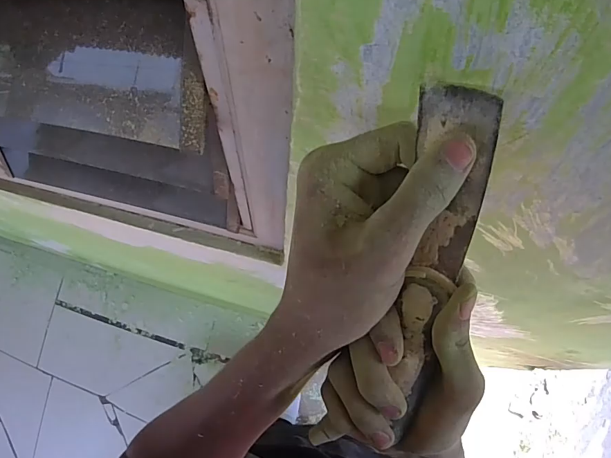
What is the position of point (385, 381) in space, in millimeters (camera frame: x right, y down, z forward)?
(40, 73, 196)

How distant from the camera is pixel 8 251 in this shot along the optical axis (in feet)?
6.362

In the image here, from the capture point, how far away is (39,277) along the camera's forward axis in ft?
6.351

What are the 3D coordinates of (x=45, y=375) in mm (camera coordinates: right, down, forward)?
(-1325, 751, 1801)

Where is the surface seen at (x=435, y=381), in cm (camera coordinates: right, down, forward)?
(6.8, 7.5, 19.8)

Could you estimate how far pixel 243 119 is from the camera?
0.294 meters

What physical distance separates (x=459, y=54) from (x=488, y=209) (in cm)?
15.0

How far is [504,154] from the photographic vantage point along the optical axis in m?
0.205

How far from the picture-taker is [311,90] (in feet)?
0.665

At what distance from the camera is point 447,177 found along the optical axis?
0.170m

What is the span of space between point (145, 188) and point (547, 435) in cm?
265.9

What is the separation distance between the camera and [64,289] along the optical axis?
194.3 cm

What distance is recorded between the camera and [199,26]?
0.695ft

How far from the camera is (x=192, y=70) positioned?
272 millimetres
